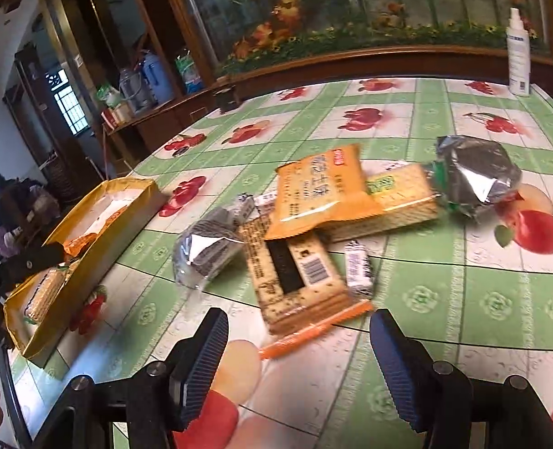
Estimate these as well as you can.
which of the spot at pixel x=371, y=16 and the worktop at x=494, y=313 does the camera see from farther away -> The spot at pixel x=371, y=16.
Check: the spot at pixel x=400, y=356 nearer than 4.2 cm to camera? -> No.
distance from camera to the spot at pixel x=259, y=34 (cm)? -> Roughly 117.3 cm.
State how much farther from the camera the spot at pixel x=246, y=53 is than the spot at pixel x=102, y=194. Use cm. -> Roughly 84.4 cm.
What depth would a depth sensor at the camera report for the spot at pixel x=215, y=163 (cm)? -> Roughly 42.4 cm.
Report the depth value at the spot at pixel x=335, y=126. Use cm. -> Roughly 39.0 cm.
